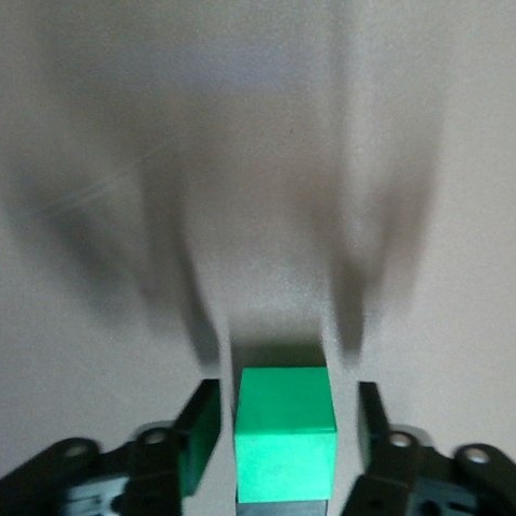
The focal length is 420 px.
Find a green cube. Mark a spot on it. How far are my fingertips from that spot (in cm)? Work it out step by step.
Where the fingertips would meet: pixel (288, 420), depth ≈ 16.4 cm
Green cube: pixel (286, 432), depth ≈ 12.8 cm
Ahead = object depth − fingertip depth = 12.8 − 16.4 = -3.6 cm
Right of the fingertips ≈ 0.2 cm
Down from the fingertips ≈ -1.0 cm
Total distance = √(ahead² + right² + down²) = √((-3.6)² + 0.2² + (-1.0)²) = 3.7 cm
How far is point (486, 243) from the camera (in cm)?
14.6
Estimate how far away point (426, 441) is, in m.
0.181
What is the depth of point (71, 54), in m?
0.115
